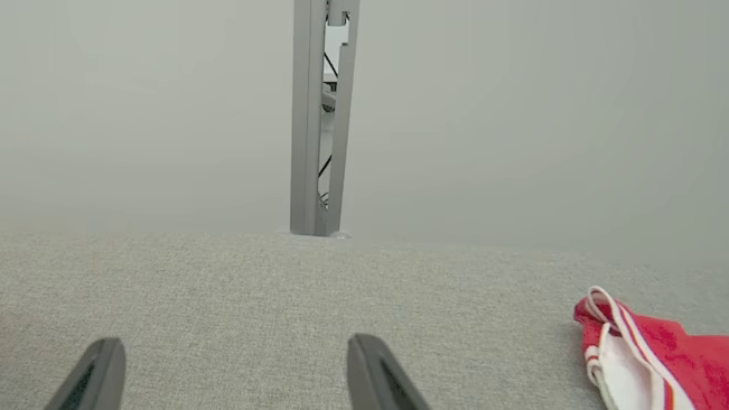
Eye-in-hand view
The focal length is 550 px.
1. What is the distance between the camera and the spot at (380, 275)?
Roughly 38.3 centimetres from the viewpoint.
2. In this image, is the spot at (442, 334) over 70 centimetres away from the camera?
No
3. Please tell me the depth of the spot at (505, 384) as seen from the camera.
27.6 centimetres or so.
